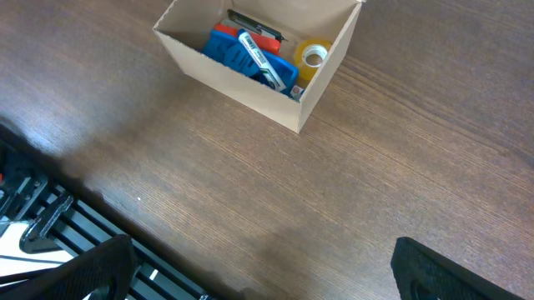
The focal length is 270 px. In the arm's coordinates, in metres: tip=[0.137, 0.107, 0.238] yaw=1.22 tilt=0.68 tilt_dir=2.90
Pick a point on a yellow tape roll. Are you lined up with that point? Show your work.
Yellow tape roll: pixel (312, 49)
Going straight down, the gripper lands at: (283, 225)
Error right in the picture ≈ 0.044 m
Error up in the picture ≈ 0.235 m
Picture right, in the arm's axes = (cos(yaw), sin(yaw)) = (cos(1.22), sin(1.22)) = (0.344, 0.939)
Picture up, in the arm's axes = (-sin(yaw), cos(yaw)) = (-0.939, 0.344)
Move = error right × picture right + error up × picture up = 0.044 × (0.344, 0.939) + 0.235 × (-0.939, 0.344) = (-0.206, 0.122) m
Goal = tip + move = (0.137, 0.107) + (-0.206, 0.122) = (-0.069, 0.229) m
Length of the move = √((-0.206)² + 0.122²) = 0.239 m
Lined up (within 0.02 m)? 0.239 ≥ 0.02, so no
